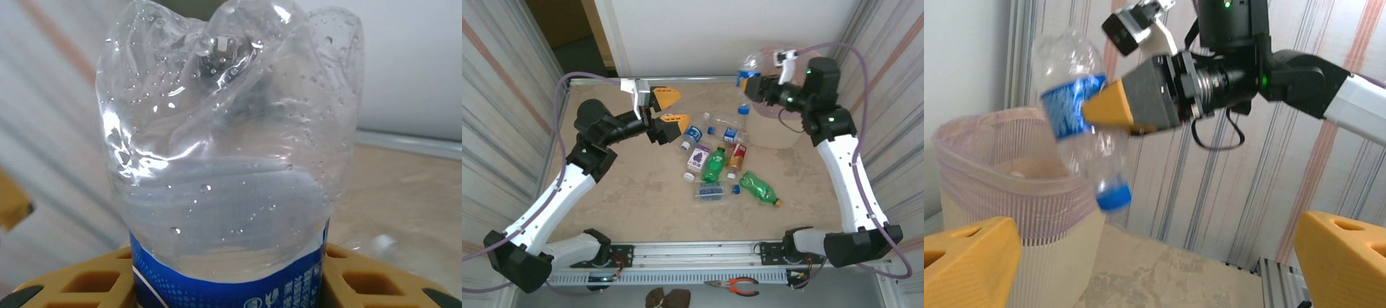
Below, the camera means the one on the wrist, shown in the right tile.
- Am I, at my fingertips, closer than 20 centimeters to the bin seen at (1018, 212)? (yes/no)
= no
